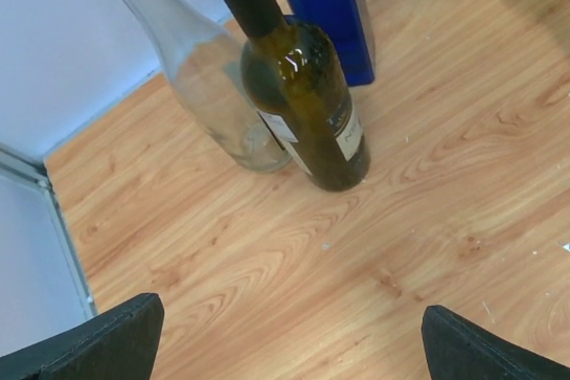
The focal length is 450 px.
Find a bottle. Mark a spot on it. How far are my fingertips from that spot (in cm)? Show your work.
Where the fingertips would meet: at (290, 307), depth ≈ 14.9 cm
Bottle: at (292, 73), depth ≈ 31.6 cm
Forward = object depth - fingertip depth = 31.6 - 14.9 = 16.7 cm
Right of the fingertips ≈ 0.1 cm
Down from the fingertips ≈ -14.2 cm
Straight-line distance = sqrt(forward^2 + right^2 + down^2) = sqrt(16.7^2 + 0.1^2 + (-14.2)^2) = 21.9 cm
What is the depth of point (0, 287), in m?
0.515
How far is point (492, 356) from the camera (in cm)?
9.6
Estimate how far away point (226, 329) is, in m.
0.506
